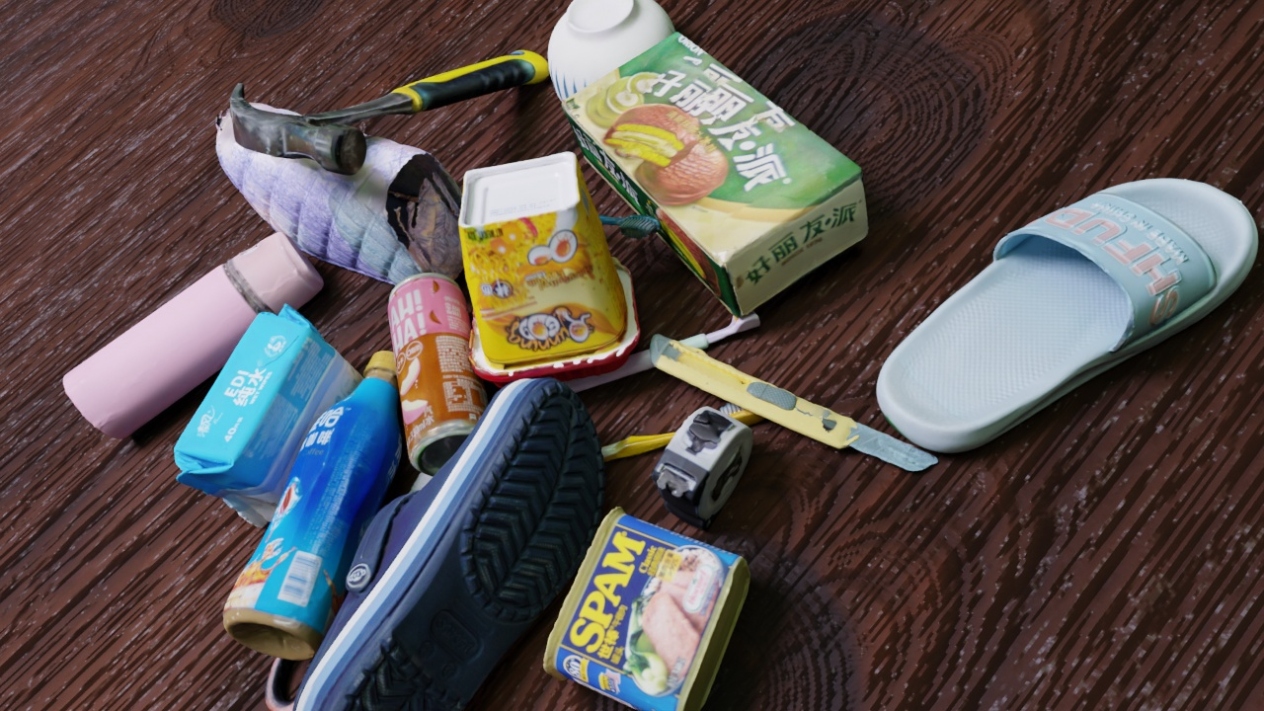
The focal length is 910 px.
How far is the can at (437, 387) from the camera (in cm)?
63.1
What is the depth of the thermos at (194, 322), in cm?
72.6
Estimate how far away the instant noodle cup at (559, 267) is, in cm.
60.2
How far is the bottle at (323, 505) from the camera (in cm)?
60.2
